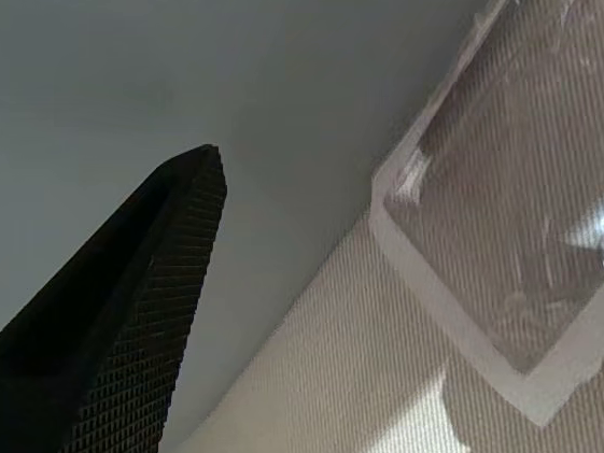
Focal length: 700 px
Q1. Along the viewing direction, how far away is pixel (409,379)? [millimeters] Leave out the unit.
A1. 220

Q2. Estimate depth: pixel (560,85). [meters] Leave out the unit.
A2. 0.180

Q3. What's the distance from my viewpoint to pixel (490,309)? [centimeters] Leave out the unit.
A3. 19.1

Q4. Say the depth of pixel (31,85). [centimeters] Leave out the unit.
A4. 14.5

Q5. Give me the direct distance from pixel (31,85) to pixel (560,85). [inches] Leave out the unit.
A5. 5.0

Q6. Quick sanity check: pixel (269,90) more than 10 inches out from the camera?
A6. no

